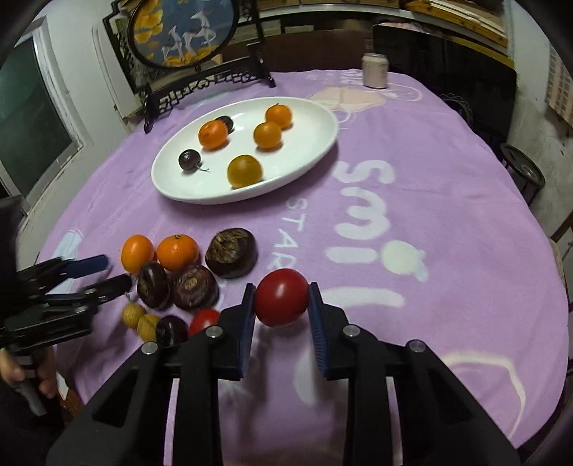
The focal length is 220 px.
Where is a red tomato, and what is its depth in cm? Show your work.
Position in the image: (281, 295)
Endpoints: (281, 269), (281, 325)
Apparent span = 325 − 269 = 56 px
Physical span ≈ 2.9 cm
Depth = focal length × physical span / apparent span = 220 × 2.9 / 56 = 11.4 cm
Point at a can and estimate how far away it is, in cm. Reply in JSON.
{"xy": [375, 63], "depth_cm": 36.3}
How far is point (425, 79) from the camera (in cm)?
177.6
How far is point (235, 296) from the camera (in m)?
0.165
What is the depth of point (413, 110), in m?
0.307
